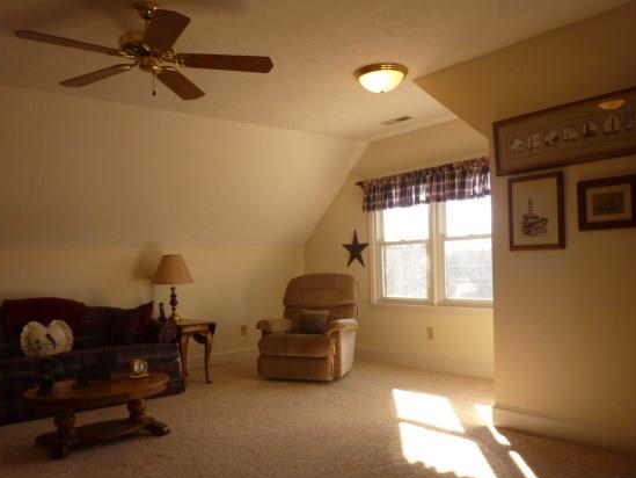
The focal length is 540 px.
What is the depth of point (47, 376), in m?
3.359
